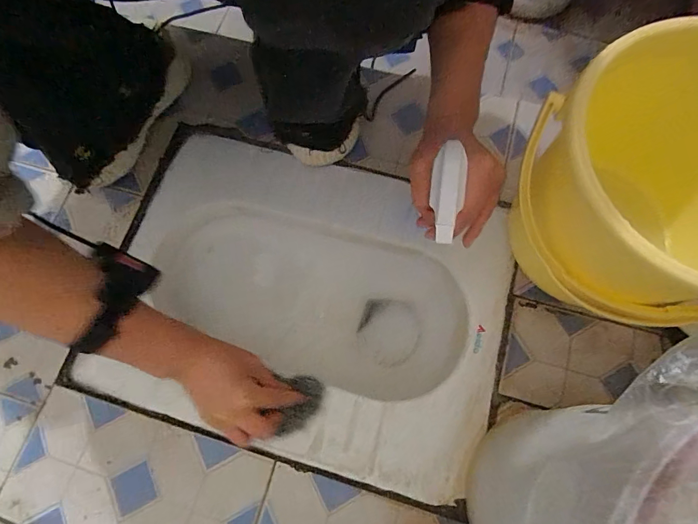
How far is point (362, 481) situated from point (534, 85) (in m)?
0.758

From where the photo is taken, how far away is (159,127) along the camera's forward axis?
583mm

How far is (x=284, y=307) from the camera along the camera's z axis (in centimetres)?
59.2

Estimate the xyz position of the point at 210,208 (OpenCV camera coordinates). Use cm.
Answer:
(-20.6, -8.0, 57.7)

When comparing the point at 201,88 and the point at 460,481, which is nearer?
the point at 460,481

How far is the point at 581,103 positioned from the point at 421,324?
15.78 inches

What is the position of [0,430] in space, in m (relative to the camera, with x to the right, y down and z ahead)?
(-0.422, 0.204, 0.469)

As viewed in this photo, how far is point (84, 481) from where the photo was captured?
1.481 ft

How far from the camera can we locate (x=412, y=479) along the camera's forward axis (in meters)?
0.453

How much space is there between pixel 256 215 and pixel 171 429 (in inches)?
12.06

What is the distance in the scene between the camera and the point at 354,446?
0.466 metres

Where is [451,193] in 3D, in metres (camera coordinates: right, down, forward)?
(0.087, -0.058, 0.326)

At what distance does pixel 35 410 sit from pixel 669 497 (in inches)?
24.15

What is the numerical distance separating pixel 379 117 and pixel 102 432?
0.552 m

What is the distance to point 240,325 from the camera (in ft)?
1.882

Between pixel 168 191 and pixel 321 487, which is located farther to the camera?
pixel 168 191

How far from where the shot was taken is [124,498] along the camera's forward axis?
44.8 cm

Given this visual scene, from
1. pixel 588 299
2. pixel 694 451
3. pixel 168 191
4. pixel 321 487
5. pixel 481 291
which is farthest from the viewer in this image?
pixel 168 191

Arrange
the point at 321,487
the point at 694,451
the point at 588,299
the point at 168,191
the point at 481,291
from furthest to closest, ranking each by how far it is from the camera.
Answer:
the point at 168,191
the point at 481,291
the point at 321,487
the point at 588,299
the point at 694,451

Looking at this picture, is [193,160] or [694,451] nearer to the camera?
[694,451]

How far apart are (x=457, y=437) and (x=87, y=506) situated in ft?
1.432

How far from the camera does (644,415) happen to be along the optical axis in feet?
0.679

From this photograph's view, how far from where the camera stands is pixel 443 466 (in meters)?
0.456
